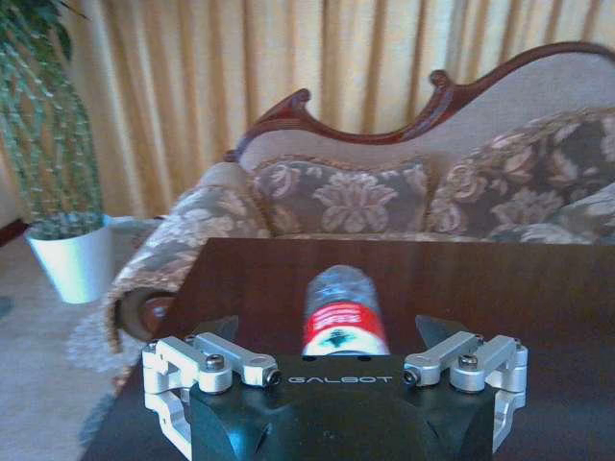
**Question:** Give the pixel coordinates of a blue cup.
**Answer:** I can't answer that: there isn't a blue cup in the photo.

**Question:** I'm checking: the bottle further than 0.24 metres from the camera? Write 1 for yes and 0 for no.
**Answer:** 1

